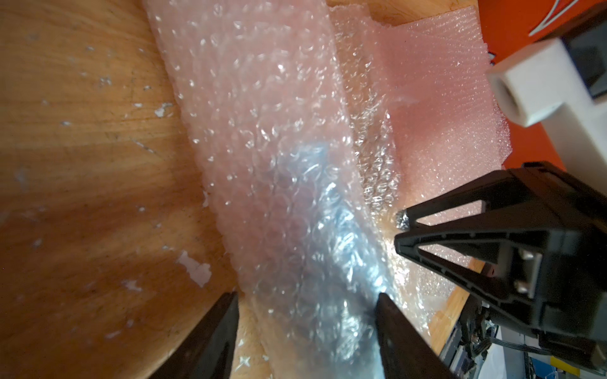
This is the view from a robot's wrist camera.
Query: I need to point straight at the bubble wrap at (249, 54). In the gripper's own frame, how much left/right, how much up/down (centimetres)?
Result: 2.4 left; 9.3 up
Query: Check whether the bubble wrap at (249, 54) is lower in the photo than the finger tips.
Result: no
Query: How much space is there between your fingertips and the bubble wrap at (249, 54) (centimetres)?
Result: 10.4
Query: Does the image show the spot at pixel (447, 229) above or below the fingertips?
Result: above
